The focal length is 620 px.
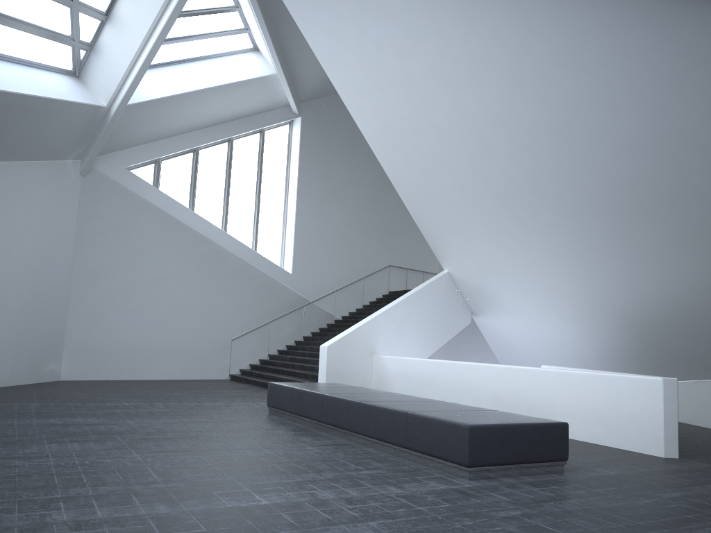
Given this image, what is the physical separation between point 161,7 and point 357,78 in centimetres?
464

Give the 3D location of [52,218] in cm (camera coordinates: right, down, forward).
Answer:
(-769, -121, 1562)

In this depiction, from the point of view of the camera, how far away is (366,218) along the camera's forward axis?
2494cm

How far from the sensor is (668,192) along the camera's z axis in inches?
370

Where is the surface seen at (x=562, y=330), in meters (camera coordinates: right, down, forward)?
(5.42, 1.68, 16.09)

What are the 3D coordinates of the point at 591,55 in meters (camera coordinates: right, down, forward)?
(3.25, -2.91, 8.47)

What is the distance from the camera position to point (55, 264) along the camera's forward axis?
15876 mm

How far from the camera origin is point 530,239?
13664mm

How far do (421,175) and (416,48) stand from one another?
4.27 meters

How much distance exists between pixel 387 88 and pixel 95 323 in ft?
33.8

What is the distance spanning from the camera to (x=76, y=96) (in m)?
14.4

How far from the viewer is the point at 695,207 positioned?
9214 mm

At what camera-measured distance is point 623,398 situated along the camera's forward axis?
9.14 metres

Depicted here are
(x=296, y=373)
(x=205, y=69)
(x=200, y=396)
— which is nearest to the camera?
(x=200, y=396)

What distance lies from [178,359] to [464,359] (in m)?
12.4

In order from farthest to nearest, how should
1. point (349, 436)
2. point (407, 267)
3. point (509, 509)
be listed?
1. point (407, 267)
2. point (349, 436)
3. point (509, 509)

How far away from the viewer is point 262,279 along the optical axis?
833 inches

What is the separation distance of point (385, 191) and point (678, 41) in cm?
1867

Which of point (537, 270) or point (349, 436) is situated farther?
point (537, 270)

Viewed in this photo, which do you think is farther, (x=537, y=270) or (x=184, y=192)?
(x=184, y=192)

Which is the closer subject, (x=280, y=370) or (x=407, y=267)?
(x=280, y=370)

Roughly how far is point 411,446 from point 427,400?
196 cm

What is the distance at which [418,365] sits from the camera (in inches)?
545
